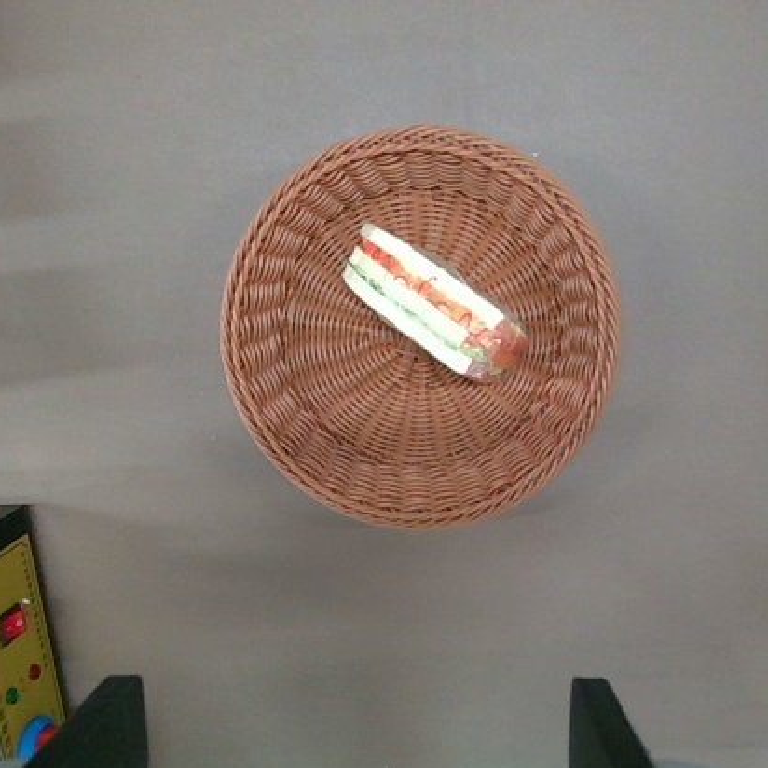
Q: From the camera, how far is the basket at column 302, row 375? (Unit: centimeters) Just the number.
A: 58.5
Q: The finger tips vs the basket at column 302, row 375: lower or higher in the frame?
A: lower
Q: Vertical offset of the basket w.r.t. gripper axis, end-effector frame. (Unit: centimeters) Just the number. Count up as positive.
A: +4.7
